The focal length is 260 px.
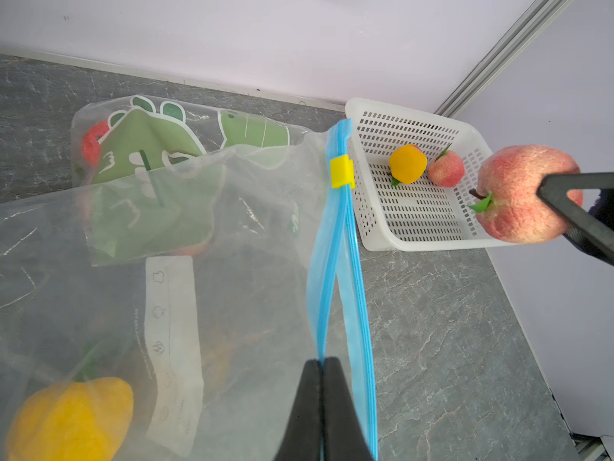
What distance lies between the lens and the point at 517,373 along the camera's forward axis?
1.504 ft

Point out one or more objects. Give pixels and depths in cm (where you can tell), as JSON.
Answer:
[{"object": "peach", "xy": [517, 192], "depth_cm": 17.1}, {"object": "fruit", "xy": [71, 418]}, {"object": "bag", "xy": [261, 247]}]

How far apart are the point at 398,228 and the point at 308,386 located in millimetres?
451

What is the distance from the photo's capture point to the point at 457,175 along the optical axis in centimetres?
52.8

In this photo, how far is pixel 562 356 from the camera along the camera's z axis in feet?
1.631

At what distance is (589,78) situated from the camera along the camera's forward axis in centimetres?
45.0

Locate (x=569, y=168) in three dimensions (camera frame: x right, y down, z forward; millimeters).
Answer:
(170, -38, 161)

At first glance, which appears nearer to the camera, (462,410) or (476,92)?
(462,410)

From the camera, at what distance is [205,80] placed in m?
0.484

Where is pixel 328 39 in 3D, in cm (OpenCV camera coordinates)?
(4.2, -33.6, 48.1)

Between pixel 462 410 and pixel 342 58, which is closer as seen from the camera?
pixel 462 410

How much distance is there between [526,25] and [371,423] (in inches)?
29.35

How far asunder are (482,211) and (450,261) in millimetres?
355

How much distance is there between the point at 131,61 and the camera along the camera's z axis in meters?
0.448

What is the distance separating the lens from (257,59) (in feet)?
1.609

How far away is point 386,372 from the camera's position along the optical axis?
37.4 cm

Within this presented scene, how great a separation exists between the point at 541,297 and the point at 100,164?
2.505 ft
